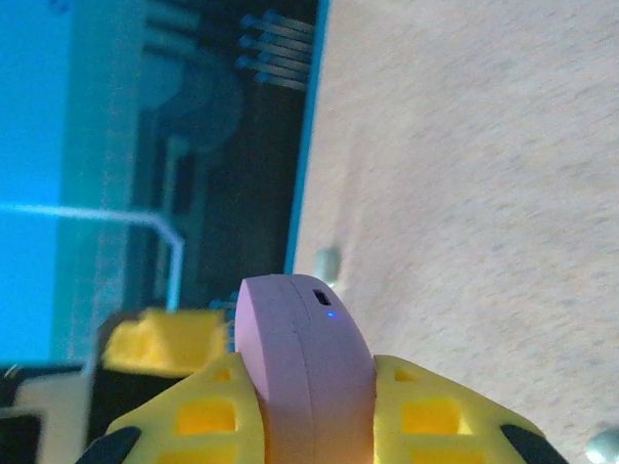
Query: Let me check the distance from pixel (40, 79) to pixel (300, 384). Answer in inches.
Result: Roughly 29.8 inches.
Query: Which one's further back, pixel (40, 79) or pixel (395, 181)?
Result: Pixel (40, 79).
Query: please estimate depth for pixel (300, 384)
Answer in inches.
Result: Roughly 2.9 inches.
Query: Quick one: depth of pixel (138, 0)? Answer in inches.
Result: Roughly 26.3 inches.
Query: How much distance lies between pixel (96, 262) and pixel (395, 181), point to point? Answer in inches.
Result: Roughly 21.4 inches.
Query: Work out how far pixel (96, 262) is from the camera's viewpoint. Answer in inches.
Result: Roughly 27.8 inches.
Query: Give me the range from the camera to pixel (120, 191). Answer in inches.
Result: Roughly 27.7 inches.
